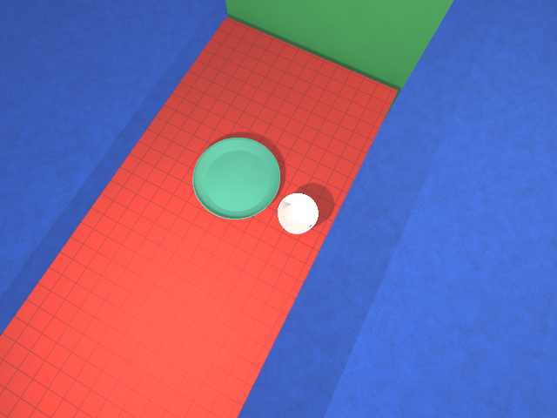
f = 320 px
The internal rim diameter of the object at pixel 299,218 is 9.8 centimetres.
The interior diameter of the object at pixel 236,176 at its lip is 23.6 centimetres.
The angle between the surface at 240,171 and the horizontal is 0°.
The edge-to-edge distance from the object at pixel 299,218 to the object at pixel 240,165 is 2.9 centimetres.
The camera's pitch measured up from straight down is 16°.
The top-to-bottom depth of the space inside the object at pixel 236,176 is 2.4 centimetres.
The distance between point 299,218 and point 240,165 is 22.6 centimetres.
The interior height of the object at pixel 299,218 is 5.6 centimetres.
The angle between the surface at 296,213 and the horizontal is 0°.
